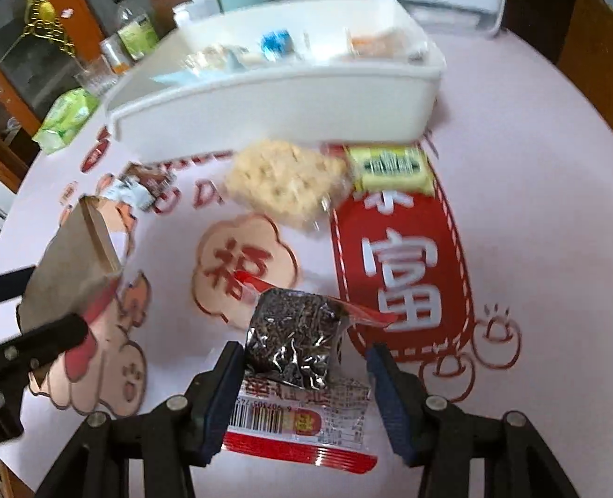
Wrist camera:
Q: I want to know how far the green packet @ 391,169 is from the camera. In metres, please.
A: about 0.202 m
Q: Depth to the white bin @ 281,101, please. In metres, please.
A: about 0.197 m
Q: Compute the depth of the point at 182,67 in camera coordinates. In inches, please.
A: about 12.7 in
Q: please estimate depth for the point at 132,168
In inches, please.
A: about 9.8 in
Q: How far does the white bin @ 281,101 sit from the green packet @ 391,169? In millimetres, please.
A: about 97 mm
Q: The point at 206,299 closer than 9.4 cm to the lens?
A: no
